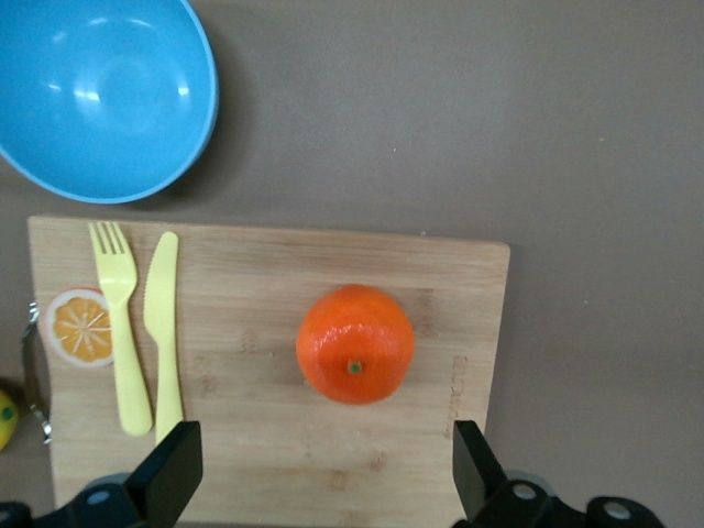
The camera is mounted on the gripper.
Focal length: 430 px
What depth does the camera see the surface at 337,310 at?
257mm
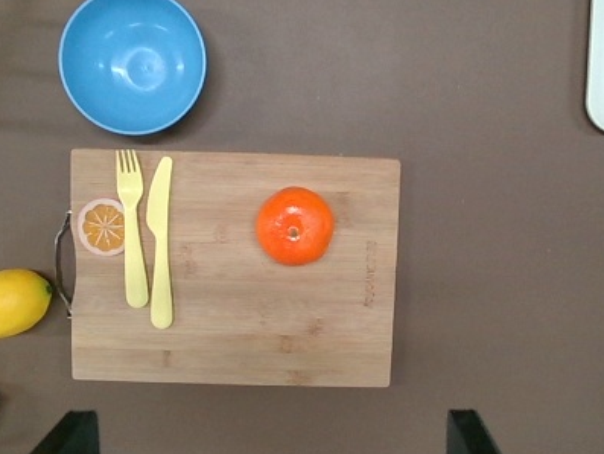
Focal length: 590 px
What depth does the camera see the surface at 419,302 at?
623mm
